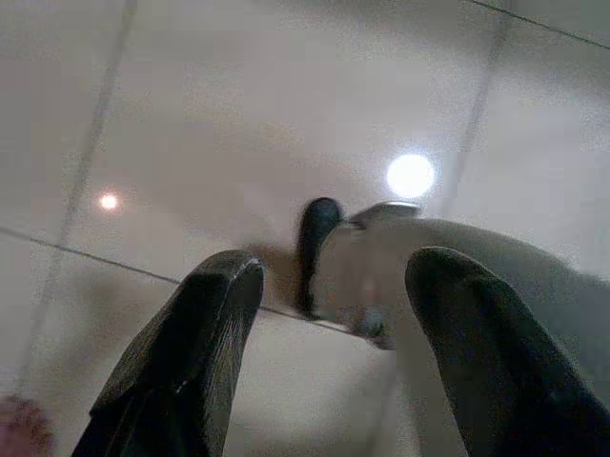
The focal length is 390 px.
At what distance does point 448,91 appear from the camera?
2.023ft

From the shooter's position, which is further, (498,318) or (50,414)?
(50,414)

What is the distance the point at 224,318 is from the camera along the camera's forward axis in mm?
72

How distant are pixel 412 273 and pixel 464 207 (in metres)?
0.57

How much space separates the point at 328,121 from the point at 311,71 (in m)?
0.08

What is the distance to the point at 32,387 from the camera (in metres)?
0.62

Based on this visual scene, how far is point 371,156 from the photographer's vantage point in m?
0.62

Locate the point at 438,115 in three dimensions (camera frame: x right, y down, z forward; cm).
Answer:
(20.9, -17.9, 62.0)

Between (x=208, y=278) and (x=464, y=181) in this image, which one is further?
(x=464, y=181)

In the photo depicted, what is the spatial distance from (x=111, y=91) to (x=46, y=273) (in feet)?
1.00

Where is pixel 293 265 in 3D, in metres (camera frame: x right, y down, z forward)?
(-0.025, 0.060, 0.626)

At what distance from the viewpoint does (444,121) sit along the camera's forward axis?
0.62 m

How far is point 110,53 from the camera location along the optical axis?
22.94 inches

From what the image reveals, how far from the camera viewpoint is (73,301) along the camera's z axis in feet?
2.02

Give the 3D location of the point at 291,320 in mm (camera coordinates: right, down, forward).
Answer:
(-28, 152, 637)

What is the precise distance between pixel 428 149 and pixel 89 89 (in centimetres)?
53.3

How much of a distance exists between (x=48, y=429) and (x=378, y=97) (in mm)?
752

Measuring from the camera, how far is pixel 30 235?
603mm

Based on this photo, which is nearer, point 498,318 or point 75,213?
point 498,318

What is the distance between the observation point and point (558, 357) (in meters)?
0.06

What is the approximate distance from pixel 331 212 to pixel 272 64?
246mm
